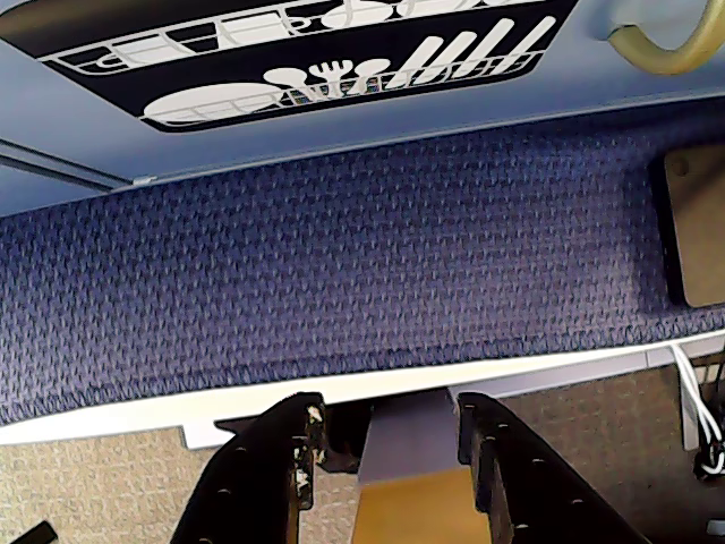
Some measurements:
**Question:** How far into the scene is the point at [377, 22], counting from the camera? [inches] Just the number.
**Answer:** 6.3

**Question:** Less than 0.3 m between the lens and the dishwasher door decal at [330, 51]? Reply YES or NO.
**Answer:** YES

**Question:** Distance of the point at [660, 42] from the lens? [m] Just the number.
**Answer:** 0.191

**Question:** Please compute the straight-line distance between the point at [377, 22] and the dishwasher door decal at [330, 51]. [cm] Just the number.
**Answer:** 1.7

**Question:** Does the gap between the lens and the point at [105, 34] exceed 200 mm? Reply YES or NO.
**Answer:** NO

